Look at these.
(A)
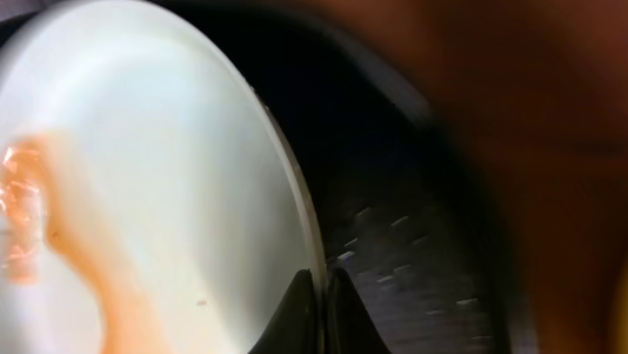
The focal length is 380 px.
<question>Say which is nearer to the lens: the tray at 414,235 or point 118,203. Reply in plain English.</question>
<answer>Point 118,203.</answer>
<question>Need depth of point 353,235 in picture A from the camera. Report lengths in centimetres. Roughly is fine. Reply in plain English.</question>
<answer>The camera is 19 cm from point 353,235 in picture A.</answer>
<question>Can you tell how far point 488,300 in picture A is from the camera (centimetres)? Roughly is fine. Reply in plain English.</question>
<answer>Approximately 19 cm.</answer>
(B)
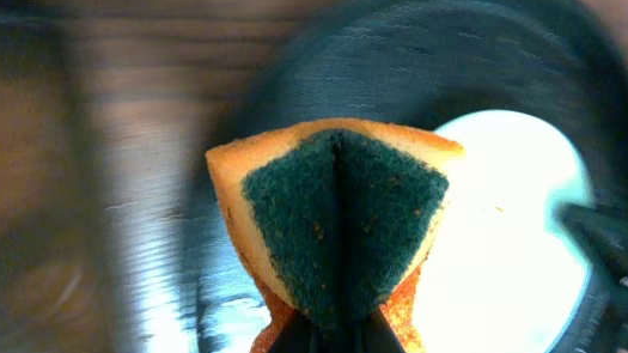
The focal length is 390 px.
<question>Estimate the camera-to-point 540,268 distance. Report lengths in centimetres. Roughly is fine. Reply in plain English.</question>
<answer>Point 540,268 sits about 28 cm away.</answer>
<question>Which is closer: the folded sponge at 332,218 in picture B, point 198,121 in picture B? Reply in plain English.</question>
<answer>The folded sponge at 332,218 in picture B, it seems.</answer>
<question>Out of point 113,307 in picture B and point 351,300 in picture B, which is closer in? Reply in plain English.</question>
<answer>Point 351,300 in picture B sits closer.</answer>
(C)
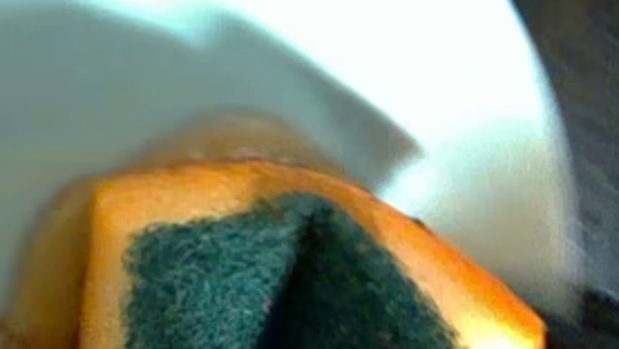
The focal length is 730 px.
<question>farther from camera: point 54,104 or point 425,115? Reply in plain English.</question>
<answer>Point 425,115 is further away.</answer>
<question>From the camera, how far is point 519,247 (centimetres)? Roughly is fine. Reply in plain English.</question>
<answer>Around 12 cm.</answer>
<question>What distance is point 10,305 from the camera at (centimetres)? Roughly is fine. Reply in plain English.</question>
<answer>About 8 cm.</answer>
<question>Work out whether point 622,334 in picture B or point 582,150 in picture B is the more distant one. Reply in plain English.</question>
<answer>Point 582,150 in picture B is further.</answer>
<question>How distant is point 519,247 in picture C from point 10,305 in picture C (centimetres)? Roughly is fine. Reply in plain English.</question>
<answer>It comes to 8 cm.</answer>
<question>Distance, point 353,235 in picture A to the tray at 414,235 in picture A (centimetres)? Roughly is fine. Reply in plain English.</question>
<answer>My estimate is 3 cm.</answer>
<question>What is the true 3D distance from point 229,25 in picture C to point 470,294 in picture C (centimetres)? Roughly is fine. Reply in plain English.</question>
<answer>4 cm</answer>
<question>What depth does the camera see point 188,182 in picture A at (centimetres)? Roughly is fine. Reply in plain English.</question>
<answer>The depth is 15 cm.</answer>
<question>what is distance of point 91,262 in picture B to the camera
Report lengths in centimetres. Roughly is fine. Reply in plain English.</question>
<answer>18 cm or so.</answer>
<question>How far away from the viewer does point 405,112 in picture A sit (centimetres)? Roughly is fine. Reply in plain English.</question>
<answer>Estimated at 19 cm.</answer>
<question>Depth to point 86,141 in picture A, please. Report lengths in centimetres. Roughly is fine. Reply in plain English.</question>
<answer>Roughly 17 cm.</answer>
